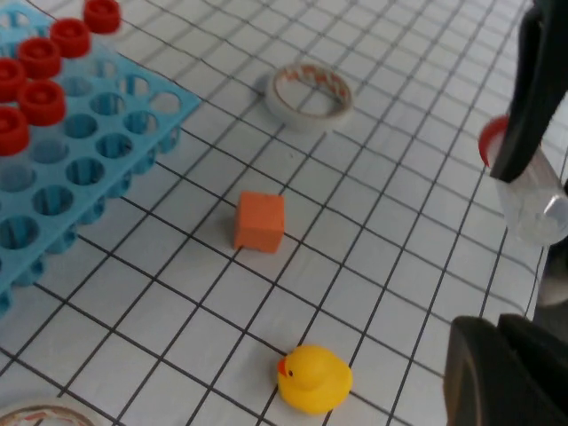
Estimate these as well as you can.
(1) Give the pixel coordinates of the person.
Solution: I don't see any person in this image.
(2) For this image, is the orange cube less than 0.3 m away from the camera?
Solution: No
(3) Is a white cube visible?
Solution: No
